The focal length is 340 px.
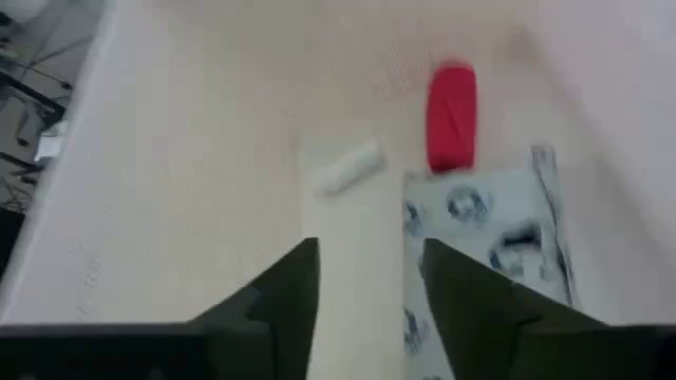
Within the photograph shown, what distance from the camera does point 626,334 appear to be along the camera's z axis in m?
0.038

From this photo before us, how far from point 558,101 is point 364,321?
0.862 feet

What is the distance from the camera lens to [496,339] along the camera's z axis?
0.209ft

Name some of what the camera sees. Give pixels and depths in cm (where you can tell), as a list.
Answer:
- white short cylinder (349,170): 35.3 cm
- spotted flat packet (491,243)

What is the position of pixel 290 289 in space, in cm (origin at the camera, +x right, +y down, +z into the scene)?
(-1.0, 2.0, 7.1)

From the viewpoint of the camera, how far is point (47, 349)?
35 millimetres

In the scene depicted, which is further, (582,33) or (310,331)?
(582,33)

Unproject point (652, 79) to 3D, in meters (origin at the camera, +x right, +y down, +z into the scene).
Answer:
(0.260, -0.095, 0.283)

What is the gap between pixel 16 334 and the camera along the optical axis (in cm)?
3.4

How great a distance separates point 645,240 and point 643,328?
0.271 meters

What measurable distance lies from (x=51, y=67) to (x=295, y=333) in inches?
122.90

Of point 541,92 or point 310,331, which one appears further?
point 541,92

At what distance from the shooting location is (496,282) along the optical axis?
2.91 inches

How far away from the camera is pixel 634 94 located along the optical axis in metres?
0.284

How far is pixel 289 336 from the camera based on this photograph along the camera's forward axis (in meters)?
0.067

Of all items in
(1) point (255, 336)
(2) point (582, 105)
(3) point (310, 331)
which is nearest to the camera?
(1) point (255, 336)

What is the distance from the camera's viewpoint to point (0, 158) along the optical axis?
72.56 inches

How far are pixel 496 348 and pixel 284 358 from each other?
40 millimetres
